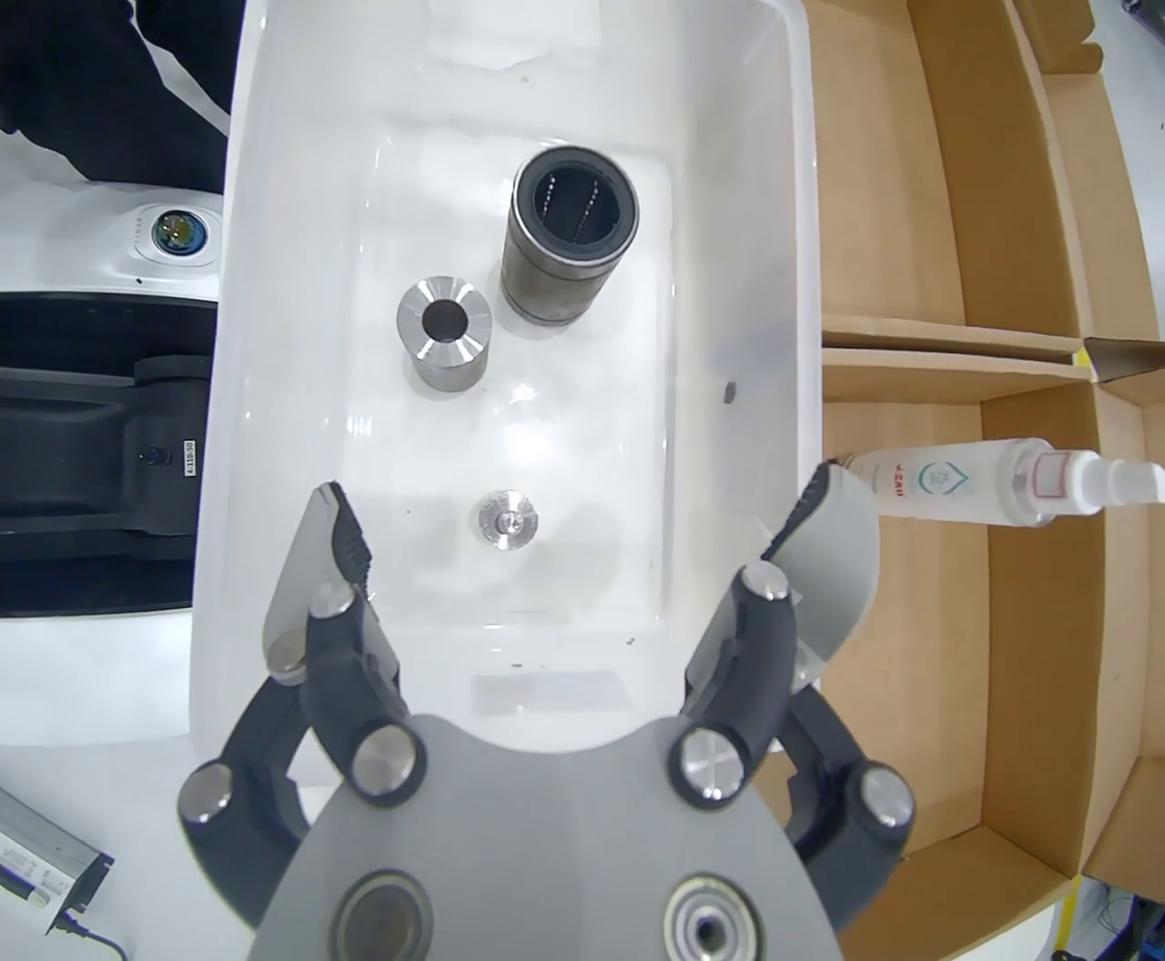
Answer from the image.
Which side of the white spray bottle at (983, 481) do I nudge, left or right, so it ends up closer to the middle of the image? Right.
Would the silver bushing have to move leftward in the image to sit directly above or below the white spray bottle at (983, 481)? No.
